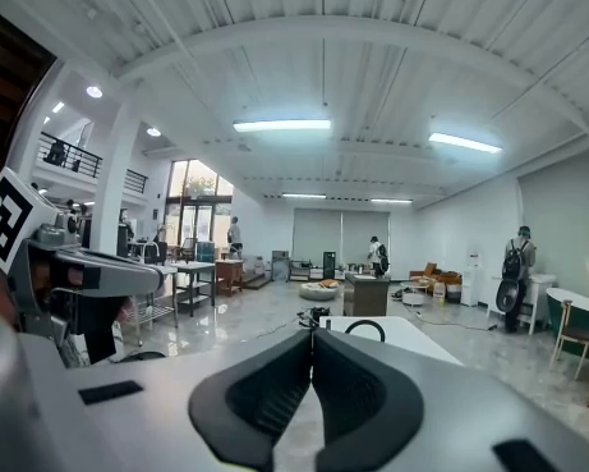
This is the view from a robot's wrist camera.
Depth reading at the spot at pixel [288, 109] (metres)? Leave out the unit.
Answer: 2.25
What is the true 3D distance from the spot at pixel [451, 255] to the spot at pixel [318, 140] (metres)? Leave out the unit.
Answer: 4.28
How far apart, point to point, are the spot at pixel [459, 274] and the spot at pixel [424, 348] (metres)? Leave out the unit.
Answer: 4.19
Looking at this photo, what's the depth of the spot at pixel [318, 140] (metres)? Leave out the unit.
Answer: 2.95
